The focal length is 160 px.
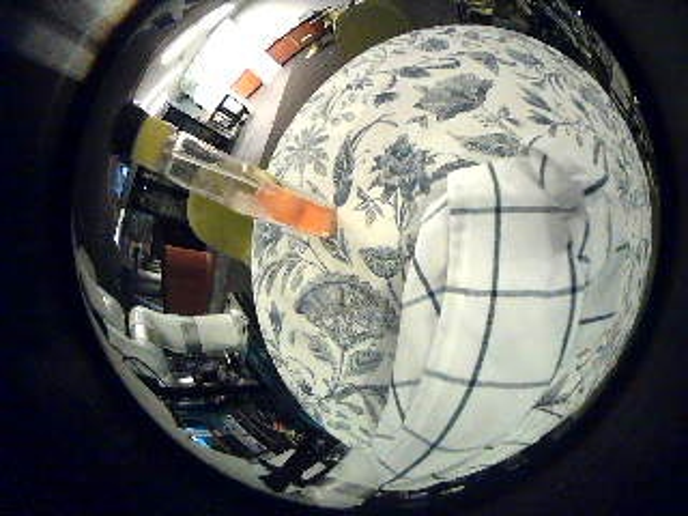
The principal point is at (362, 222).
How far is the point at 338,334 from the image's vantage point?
0.149 metres

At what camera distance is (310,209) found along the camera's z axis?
150 millimetres

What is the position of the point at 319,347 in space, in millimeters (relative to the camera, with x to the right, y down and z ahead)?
(-55, 155, 153)

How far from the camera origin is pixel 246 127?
2873 millimetres

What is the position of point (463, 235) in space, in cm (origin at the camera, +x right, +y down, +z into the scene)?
(6.8, 1.4, 10.2)

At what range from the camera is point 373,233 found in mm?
165

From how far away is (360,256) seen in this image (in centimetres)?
16.3

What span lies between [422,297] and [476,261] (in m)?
0.046

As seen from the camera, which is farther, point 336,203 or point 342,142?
point 342,142

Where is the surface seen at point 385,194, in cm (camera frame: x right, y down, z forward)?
(2.1, -2.2, 17.0)

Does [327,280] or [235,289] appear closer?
[327,280]

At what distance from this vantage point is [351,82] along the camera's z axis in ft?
0.828

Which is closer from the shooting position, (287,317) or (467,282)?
(467,282)

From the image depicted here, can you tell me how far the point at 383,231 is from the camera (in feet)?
0.528

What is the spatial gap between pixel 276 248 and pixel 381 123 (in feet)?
0.757

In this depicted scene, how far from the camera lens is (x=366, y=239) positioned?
0.544 feet

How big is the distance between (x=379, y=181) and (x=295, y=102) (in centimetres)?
276.6

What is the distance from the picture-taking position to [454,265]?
0.101m

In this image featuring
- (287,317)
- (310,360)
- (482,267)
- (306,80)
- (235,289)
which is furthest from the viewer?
(306,80)

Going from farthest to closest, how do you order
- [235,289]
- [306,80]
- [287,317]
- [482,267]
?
[306,80] > [235,289] > [287,317] > [482,267]

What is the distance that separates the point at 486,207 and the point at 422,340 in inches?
4.01

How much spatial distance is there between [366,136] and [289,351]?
0.313 meters

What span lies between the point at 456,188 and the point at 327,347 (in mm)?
206
